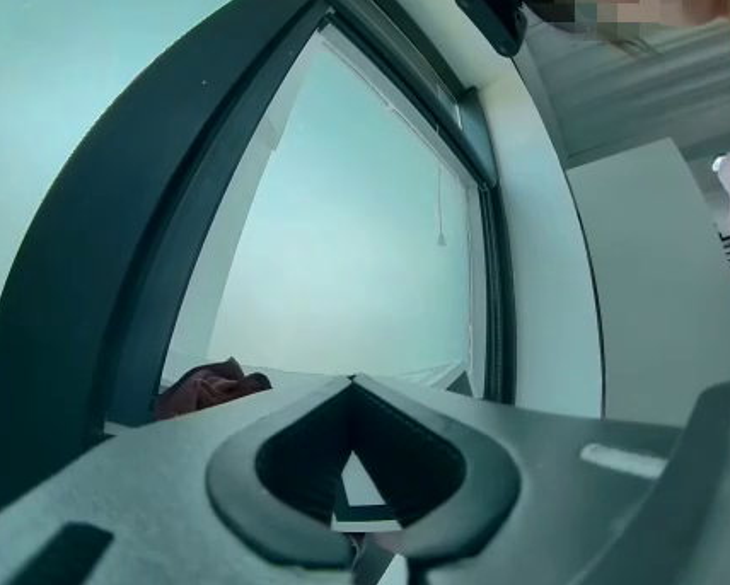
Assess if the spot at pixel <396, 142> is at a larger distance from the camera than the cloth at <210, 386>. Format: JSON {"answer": true}
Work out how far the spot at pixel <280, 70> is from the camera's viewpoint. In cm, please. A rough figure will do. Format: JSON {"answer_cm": 26}
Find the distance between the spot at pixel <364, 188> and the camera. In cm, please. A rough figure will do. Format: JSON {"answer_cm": 49}
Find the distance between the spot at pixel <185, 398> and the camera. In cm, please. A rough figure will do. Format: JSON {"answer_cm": 15}
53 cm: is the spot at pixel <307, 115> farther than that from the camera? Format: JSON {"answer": false}
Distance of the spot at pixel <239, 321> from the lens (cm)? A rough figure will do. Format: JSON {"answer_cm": 30}
